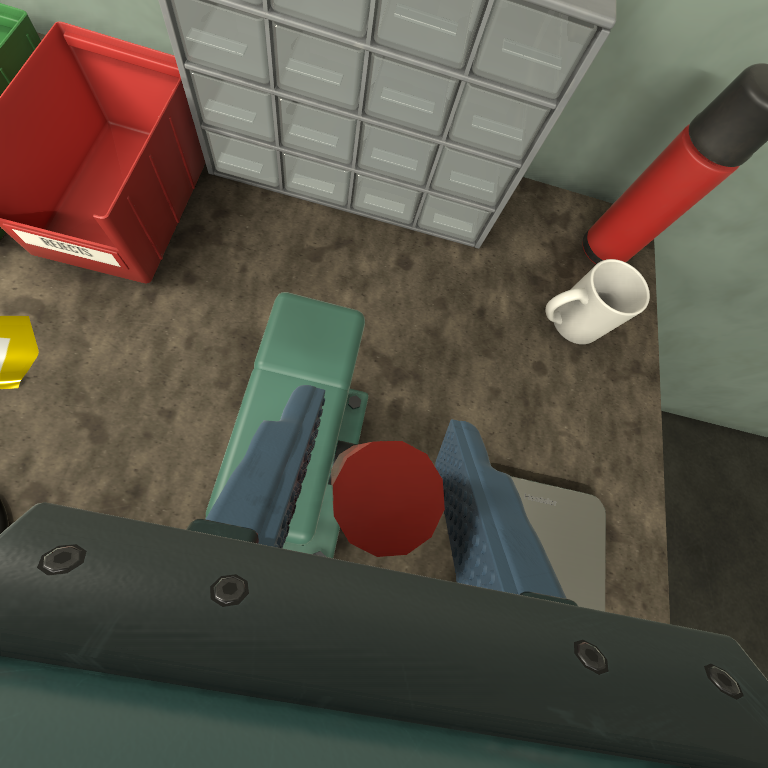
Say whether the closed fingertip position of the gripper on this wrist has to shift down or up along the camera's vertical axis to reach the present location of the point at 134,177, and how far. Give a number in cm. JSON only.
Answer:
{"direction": "up", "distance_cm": 22.8}

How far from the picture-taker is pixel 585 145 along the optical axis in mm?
631

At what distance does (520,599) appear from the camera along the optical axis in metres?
0.065

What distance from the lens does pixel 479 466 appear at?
0.123 m

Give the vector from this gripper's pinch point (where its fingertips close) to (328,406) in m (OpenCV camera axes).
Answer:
(-0.036, -0.001, 0.120)

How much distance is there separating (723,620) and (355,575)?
1.732m

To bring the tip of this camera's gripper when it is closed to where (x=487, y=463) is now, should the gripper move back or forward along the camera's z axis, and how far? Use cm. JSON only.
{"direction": "back", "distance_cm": 2.5}

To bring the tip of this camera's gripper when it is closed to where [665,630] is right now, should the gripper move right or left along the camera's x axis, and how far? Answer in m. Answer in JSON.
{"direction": "right", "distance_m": 0.045}

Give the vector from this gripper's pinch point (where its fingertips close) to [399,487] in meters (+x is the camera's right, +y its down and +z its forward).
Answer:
(0.004, 0.008, -0.057)

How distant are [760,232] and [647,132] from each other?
0.309 m

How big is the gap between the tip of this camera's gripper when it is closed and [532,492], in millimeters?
403

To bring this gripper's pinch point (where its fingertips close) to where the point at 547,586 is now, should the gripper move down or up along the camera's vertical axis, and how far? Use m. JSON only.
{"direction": "down", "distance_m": 0.026}

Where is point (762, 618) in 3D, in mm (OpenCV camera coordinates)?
(1168, 724, 1289)

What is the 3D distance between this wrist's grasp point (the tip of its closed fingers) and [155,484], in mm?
395

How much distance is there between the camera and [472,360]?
55.9cm

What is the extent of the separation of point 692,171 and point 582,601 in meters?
0.504

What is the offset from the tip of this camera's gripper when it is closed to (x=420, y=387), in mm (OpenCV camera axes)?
(47, -11, 382)

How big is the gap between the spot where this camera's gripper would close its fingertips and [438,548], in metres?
0.371

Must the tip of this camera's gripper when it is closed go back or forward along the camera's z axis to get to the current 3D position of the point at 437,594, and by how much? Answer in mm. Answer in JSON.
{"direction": "back", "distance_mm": 90}

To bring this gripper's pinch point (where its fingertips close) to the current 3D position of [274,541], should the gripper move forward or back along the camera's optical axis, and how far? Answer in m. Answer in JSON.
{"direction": "back", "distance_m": 0.072}
